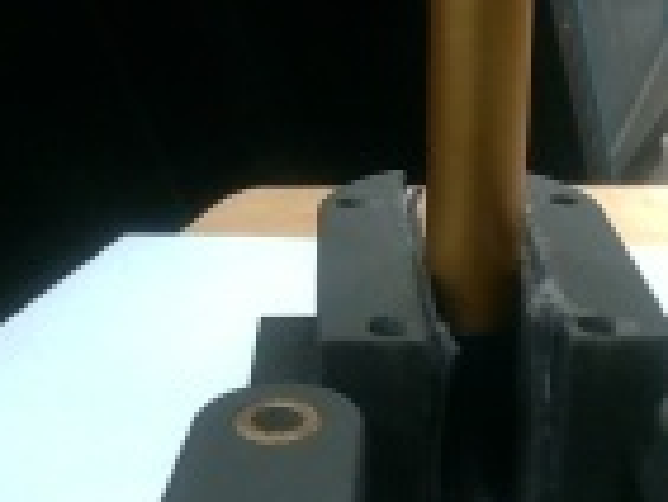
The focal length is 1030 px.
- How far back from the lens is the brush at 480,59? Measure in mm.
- Looks like 91 mm.
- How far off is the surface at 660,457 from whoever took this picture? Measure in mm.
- Its depth is about 74 mm.
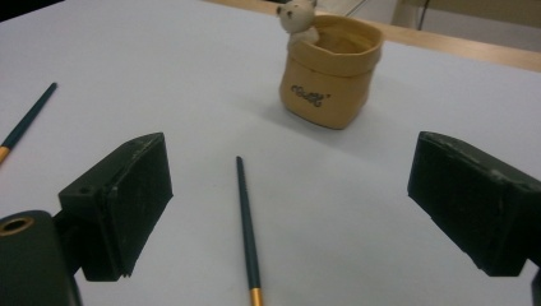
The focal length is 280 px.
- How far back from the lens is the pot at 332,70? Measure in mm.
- Looks like 216 mm.
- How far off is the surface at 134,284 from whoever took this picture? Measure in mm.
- Its depth is about 172 mm.
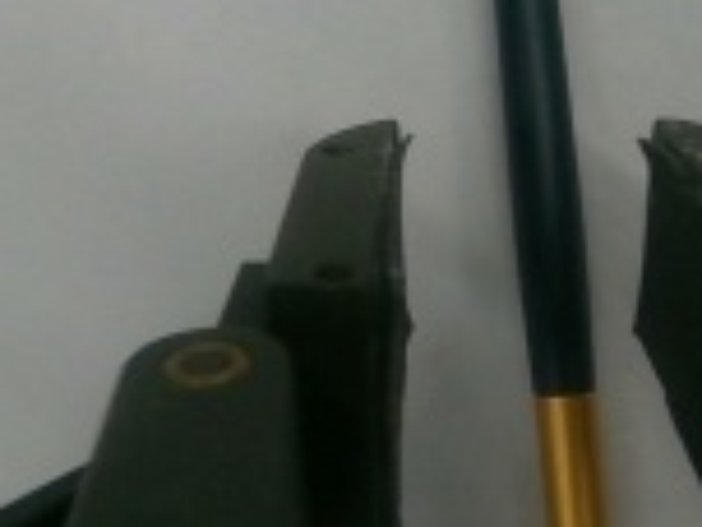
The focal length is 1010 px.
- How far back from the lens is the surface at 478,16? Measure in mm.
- Looks like 119 mm.
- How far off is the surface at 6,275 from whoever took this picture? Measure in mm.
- Its depth is about 130 mm.
